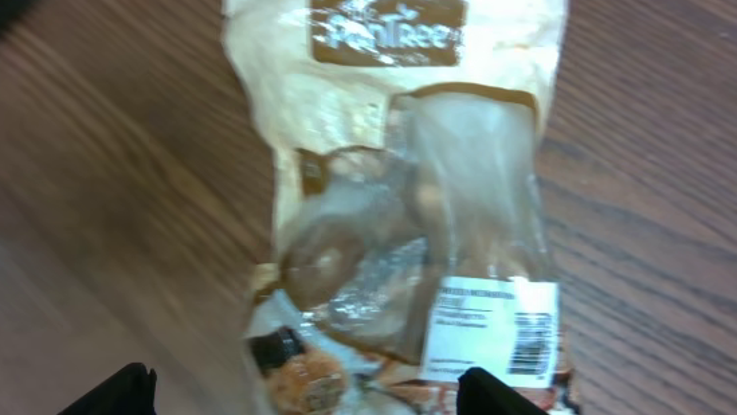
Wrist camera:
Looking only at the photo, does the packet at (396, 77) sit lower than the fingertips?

No.

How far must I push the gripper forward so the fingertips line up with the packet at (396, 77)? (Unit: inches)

That'd be 5.1 inches.

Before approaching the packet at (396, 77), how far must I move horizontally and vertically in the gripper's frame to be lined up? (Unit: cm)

Shift 3.4 centimeters right and 5.2 centimeters up.

